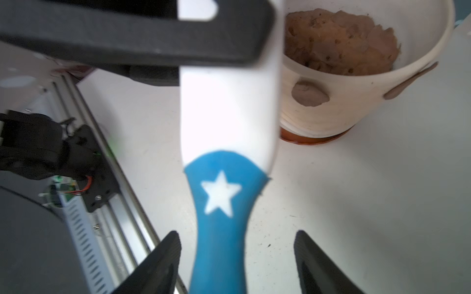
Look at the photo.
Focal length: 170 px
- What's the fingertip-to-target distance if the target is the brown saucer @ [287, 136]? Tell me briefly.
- 23.3 cm.
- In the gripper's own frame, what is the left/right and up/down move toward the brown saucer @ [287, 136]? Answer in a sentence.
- In the gripper's frame, pointing the fingers straight at the brown saucer @ [287, 136] calls for a shift of 9.0 cm right and 3.2 cm down.
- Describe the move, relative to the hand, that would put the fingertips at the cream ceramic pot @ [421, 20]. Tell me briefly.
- Estimate: 21.7 cm right, 12.4 cm up and 17.5 cm forward.
